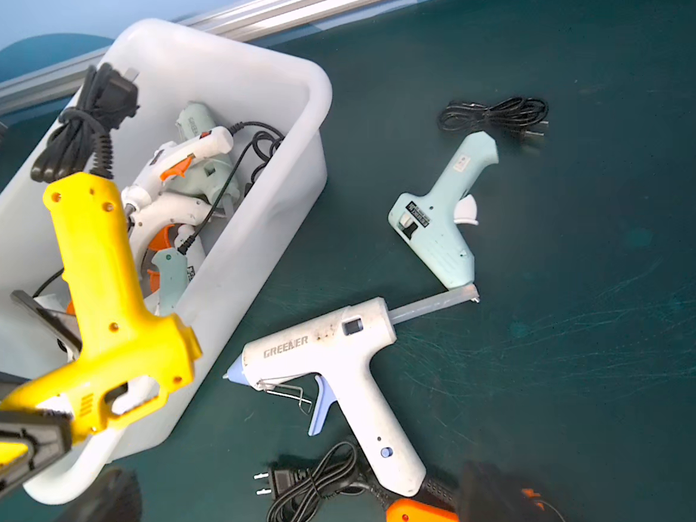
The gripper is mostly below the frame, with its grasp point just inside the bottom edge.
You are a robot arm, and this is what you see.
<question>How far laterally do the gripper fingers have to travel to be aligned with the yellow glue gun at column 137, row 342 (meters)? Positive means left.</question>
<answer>0.081</answer>
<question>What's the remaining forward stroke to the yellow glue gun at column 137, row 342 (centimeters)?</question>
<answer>10.8</answer>
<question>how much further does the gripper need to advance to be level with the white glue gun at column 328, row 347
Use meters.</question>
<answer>0.224</answer>
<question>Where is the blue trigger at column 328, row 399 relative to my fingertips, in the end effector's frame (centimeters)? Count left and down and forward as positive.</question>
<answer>(-3.2, 17.1, 21.0)</answer>
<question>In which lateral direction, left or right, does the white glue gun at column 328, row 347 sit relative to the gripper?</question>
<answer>right</answer>
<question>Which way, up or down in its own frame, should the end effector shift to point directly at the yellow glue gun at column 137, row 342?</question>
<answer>down</answer>
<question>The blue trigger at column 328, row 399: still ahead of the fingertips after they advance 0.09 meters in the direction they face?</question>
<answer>yes</answer>
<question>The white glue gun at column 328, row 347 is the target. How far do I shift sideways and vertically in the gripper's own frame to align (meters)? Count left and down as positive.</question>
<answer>(-0.031, 0.128)</answer>
